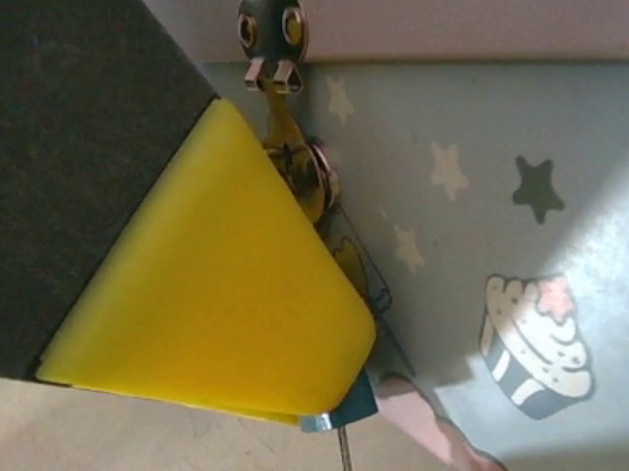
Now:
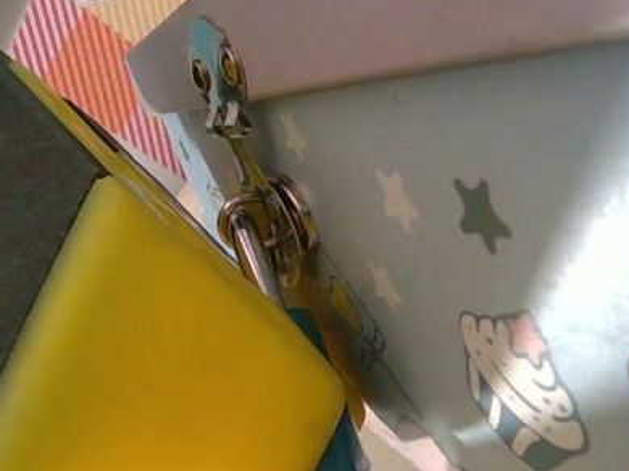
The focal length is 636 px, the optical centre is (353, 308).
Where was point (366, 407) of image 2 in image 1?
moved
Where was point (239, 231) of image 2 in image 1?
moved
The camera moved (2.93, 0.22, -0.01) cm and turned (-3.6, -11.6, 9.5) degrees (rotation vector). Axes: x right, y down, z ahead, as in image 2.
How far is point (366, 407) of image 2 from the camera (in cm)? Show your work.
In image 1: it moved, so can't triangulate
Depth by eye ≈ 10.4 cm
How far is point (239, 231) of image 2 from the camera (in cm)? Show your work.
In image 1: it moved, so can't triangulate
Depth by eye ≈ 9.1 cm
